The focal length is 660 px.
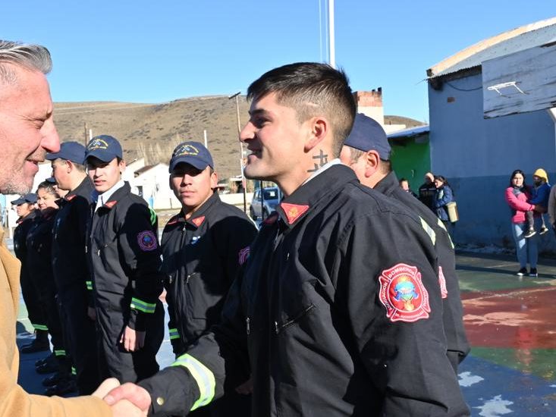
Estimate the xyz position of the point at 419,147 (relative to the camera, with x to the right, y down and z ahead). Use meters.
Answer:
(3.97, -1.71, 18.58)

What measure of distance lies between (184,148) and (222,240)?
2.90ft

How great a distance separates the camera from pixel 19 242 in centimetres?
789

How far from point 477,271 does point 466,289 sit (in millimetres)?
2093

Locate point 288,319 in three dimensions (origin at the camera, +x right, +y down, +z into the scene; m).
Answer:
(0.03, 0.32, 1.88)

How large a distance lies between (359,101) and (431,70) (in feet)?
9.93

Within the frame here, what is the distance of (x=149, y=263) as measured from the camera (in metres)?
4.59

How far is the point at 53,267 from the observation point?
18.2ft

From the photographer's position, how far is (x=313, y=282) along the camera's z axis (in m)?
1.84

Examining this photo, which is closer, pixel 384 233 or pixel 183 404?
pixel 384 233

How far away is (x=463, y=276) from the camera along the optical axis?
11.9 m

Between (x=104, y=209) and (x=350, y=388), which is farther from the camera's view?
(x=104, y=209)

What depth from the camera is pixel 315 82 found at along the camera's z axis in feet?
7.41

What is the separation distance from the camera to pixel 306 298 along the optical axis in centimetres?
183

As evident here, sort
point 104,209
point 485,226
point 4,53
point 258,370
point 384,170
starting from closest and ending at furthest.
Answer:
point 4,53, point 258,370, point 384,170, point 104,209, point 485,226

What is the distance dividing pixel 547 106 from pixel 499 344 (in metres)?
7.61

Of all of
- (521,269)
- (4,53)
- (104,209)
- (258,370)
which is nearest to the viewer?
(4,53)

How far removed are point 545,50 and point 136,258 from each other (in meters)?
11.2

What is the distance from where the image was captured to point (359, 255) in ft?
5.77

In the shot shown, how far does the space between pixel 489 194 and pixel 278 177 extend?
45.8ft

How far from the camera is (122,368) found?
14.9ft

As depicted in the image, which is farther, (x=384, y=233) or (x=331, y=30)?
(x=331, y=30)

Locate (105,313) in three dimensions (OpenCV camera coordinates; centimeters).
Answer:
(-121, 73, 464)
